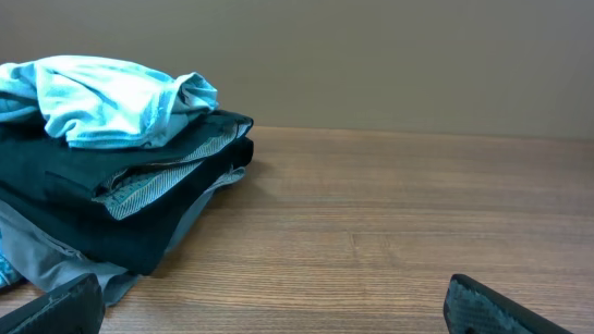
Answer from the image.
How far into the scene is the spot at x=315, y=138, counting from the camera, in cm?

58.7 centimetres

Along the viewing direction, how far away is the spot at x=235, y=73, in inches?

22.5 inches

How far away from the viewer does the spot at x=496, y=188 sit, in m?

0.490 metres

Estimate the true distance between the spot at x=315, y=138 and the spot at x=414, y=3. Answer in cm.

24.9 centimetres

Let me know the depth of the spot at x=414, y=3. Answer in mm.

532 millimetres

